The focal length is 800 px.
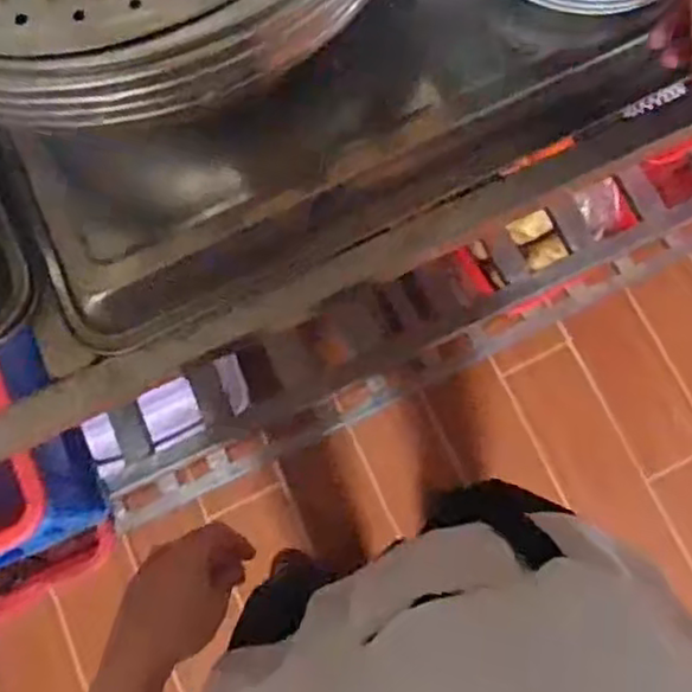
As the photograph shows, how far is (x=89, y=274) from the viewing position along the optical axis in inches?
20.82

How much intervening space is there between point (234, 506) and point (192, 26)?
1.132 m

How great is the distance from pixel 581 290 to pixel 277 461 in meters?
0.597

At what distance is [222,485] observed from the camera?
137.8cm

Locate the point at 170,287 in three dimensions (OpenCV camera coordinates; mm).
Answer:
(-113, -40, 525)

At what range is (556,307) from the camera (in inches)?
53.32

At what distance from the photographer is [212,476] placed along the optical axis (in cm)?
136.8

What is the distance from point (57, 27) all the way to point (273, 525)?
1.167m

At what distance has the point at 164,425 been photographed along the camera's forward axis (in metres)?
1.224

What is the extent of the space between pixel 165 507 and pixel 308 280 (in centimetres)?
87.1

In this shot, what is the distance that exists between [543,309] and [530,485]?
0.316 meters

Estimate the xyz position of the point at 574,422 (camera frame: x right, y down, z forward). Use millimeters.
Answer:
(414, 132, 1449)

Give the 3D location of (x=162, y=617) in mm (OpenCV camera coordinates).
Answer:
(-125, 185, 589)

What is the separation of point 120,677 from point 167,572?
70 millimetres

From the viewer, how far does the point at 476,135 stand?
0.528 m

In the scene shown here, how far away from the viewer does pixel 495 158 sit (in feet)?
1.778

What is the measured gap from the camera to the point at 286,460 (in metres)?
1.426

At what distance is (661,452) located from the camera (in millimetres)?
1406
